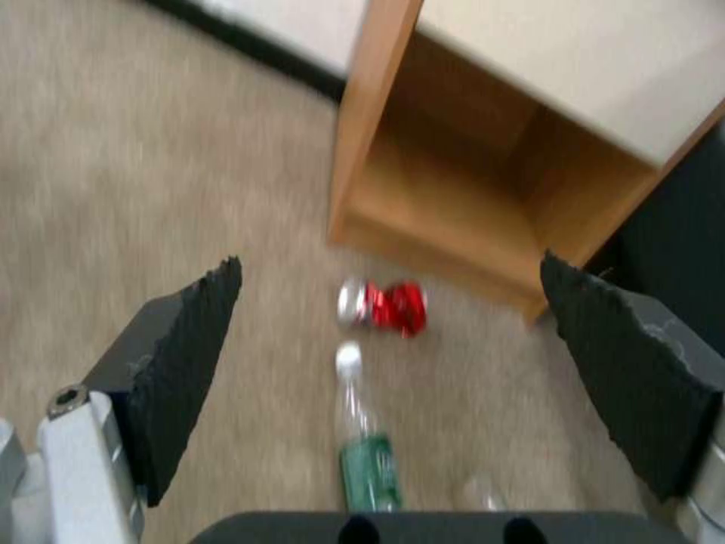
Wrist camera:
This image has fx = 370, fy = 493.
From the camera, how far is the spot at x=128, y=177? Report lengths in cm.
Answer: 46.6
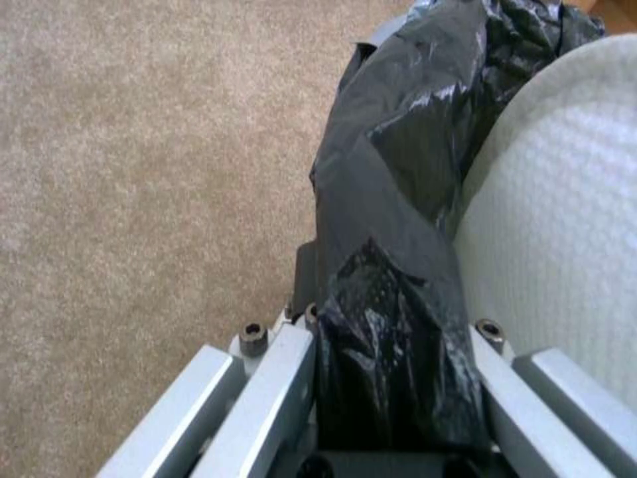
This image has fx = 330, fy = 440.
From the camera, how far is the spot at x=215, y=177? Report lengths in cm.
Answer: 41.0
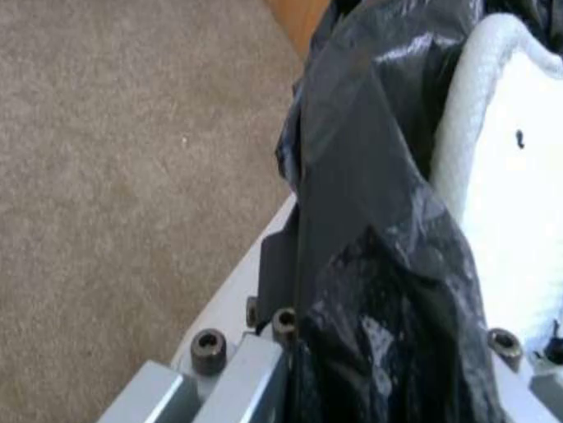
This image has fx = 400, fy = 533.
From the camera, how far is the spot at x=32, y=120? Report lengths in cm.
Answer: 48.0
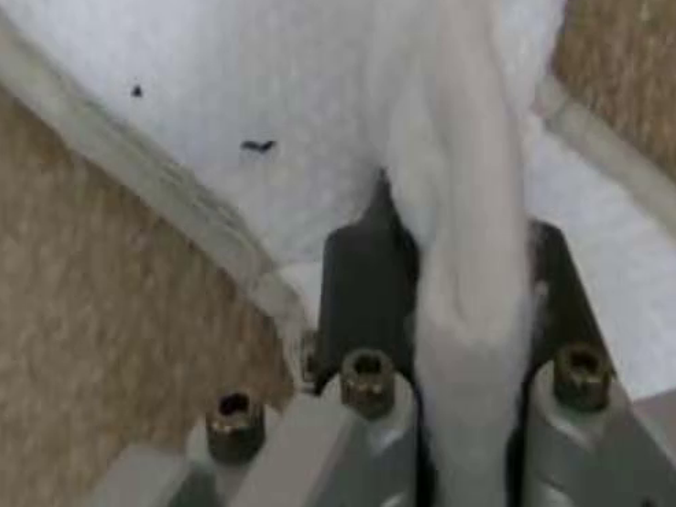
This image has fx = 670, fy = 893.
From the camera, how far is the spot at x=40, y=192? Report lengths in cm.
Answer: 13.9
